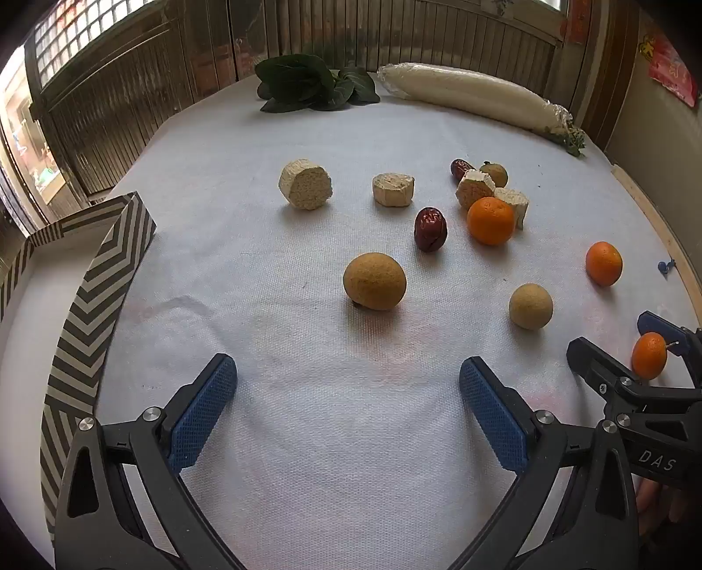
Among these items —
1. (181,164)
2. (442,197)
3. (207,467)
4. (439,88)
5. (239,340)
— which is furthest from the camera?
(439,88)

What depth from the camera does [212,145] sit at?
0.794 feet

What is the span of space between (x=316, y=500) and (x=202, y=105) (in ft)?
1.82

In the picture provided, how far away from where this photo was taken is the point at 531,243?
0.518 feet

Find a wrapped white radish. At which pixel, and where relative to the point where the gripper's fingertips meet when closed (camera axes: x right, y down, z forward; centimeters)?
(469, 94), offset (16.9, -30.1, 14.6)

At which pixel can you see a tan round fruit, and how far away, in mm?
(374, 282), 114 mm

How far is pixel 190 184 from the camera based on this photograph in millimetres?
198

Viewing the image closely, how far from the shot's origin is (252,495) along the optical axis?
0.08 metres

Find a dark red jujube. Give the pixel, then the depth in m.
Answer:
[430,229], 0.138 m

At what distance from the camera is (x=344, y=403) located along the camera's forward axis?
0.10 meters

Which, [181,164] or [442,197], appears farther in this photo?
[181,164]

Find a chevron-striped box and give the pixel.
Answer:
(101, 280)

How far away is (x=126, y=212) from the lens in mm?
126

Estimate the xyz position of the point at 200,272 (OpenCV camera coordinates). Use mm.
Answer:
(-86, -8, 142)

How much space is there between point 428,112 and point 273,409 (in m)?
0.36

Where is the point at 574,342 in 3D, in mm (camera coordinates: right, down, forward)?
(125, 31, 109)

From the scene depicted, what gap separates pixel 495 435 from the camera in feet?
0.24

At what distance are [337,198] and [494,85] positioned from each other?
1.035ft

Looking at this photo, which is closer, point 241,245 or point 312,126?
point 241,245

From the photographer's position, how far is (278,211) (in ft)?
0.56

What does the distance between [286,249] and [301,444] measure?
103 mm
